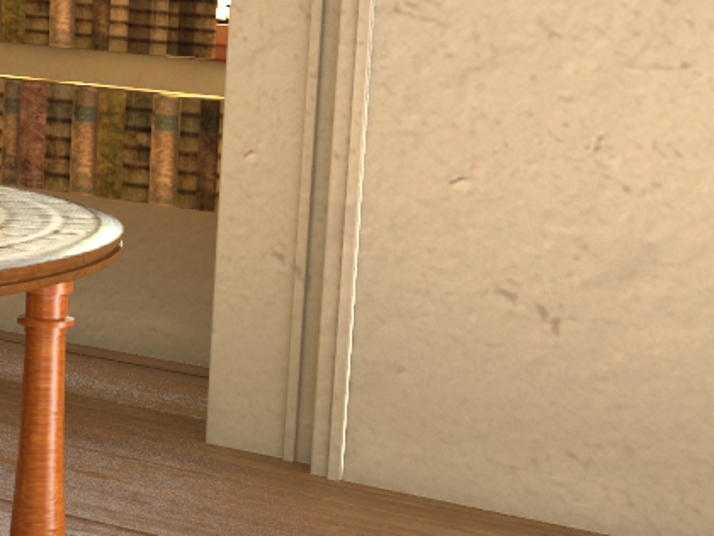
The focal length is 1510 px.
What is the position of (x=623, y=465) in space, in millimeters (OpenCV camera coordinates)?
(702, 522, 3935)

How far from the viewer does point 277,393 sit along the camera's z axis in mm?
4538

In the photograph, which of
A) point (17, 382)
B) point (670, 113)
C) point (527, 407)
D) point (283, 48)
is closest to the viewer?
point (670, 113)

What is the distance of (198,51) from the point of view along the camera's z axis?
17.1 feet

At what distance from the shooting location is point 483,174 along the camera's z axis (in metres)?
4.05

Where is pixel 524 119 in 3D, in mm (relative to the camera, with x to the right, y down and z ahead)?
(445, -393, 3983)

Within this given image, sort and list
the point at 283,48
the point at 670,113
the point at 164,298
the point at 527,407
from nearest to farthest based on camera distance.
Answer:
the point at 670,113 < the point at 527,407 < the point at 283,48 < the point at 164,298

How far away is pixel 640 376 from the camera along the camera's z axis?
3891 millimetres

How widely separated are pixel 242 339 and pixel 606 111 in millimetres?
1365

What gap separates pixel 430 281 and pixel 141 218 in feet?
6.48

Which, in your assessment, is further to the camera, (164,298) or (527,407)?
(164,298)

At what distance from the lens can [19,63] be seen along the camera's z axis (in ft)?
19.8

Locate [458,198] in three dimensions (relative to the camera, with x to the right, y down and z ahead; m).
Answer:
(0.28, -0.19, 4.10)

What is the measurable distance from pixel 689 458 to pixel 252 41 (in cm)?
175

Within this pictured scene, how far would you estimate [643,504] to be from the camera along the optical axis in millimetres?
3919

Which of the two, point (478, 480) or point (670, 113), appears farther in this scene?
point (478, 480)

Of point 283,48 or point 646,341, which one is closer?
point 646,341

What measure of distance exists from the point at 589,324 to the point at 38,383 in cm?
222

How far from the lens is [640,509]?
393 centimetres

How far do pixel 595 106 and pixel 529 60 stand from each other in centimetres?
22

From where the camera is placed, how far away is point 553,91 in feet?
12.9

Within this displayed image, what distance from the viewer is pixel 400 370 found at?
13.9 ft

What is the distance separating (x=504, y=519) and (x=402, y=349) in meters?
0.55
